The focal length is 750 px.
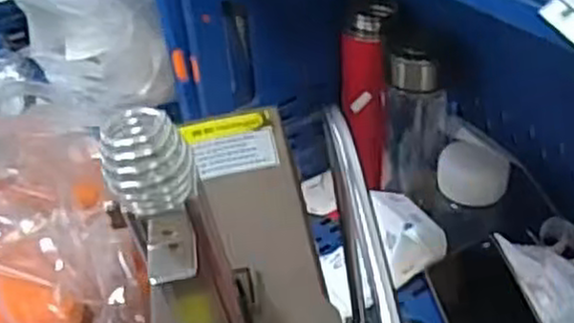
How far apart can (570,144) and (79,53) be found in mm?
607

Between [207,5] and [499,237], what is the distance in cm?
33.8

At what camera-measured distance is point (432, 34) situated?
733mm

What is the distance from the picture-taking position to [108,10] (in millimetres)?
852

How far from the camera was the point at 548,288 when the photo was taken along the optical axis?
64.2cm

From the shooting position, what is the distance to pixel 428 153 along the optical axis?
2.404ft

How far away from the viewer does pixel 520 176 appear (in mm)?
687

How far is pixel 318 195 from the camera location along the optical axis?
824mm

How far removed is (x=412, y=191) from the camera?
76.2cm

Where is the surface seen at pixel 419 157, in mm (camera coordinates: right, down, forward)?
(134, -4, 740)

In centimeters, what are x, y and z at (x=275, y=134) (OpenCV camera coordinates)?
(-0.6, -1.8, 50.0)

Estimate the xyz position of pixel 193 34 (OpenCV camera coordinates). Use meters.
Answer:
(-0.078, -0.109, 0.678)

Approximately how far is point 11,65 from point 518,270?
0.744m

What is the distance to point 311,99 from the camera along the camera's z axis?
2.573 ft

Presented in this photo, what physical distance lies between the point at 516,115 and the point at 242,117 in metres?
0.314

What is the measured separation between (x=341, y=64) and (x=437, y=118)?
4.58 inches

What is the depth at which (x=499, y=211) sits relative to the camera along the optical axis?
0.706 metres
